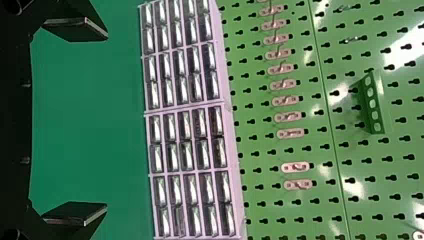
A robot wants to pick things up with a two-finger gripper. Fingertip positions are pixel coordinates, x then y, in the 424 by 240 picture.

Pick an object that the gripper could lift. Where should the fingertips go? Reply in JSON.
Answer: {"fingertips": [[363, 107], [388, 101]]}

